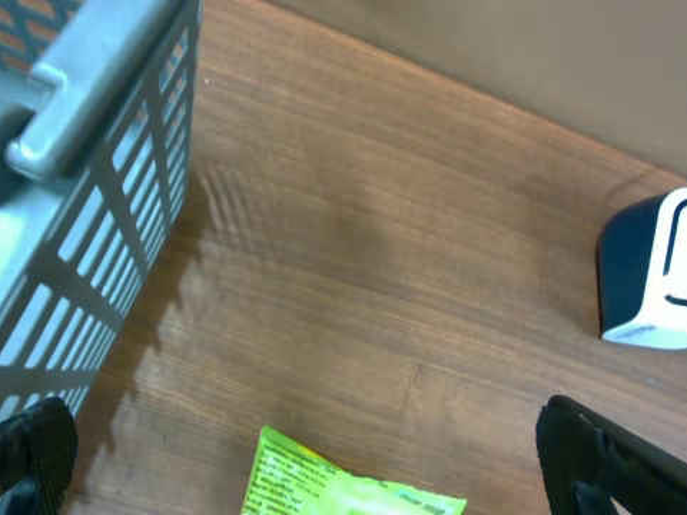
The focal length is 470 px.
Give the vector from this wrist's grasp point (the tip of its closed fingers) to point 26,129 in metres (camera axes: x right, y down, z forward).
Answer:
(-0.073, -0.067, 0.017)

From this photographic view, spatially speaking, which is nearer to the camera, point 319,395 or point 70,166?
point 70,166

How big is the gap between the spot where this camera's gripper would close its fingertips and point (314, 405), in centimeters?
27.2

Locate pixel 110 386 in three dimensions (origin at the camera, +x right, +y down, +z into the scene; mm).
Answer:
(-169, 94, 324)

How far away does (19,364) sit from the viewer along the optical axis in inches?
5.74

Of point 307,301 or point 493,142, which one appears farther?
point 493,142

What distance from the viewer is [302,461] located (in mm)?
311

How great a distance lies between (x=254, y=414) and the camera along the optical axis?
342 mm

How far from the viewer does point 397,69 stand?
465mm

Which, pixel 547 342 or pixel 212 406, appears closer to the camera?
pixel 212 406

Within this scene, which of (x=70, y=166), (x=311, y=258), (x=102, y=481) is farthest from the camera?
(x=311, y=258)

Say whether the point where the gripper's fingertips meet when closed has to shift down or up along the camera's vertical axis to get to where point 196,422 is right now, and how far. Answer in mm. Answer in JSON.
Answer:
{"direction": "down", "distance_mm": 87}

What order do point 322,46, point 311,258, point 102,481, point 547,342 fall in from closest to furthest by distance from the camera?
point 102,481
point 311,258
point 547,342
point 322,46

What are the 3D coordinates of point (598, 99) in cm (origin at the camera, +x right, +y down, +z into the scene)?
(24.0, -14.9, 45.4)

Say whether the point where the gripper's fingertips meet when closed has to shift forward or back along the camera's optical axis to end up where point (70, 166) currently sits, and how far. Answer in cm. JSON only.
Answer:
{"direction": "forward", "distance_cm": 3.2}

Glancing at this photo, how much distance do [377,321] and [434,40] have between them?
273mm

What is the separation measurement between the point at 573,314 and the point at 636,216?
0.097 meters

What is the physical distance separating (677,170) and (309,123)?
0.387 m

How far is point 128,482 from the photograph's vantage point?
1.016 ft

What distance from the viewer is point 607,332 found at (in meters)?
0.420

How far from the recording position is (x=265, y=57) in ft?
1.427

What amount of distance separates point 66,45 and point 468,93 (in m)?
0.421

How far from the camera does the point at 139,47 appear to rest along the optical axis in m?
0.133

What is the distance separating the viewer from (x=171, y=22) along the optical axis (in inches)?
5.87

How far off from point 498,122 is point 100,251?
408 mm

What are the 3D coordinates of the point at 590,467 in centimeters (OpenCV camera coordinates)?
(4.2, 3.6, 8.1)

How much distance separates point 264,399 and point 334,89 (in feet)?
0.946
